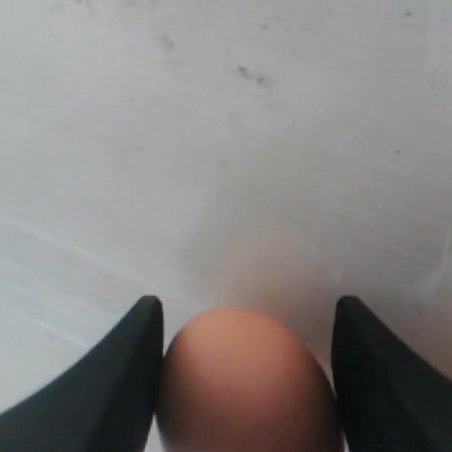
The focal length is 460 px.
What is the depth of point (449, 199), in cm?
10.5
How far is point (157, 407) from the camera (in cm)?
10.5
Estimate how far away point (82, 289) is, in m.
0.143
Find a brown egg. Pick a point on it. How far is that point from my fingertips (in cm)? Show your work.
Where the fingertips would meet: at (251, 328), depth ≈ 12.0 cm
Brown egg: at (246, 390), depth ≈ 9.6 cm
Forward = object depth - fingertip depth = 9.6 - 12.0 = -2.4 cm
Right of the fingertips ≈ -0.1 cm
Down from the fingertips ≈ 0.6 cm
Total distance = √(forward² + right² + down²) = √((-2.4)² + (-0.1)² + 0.6²) = 2.5 cm
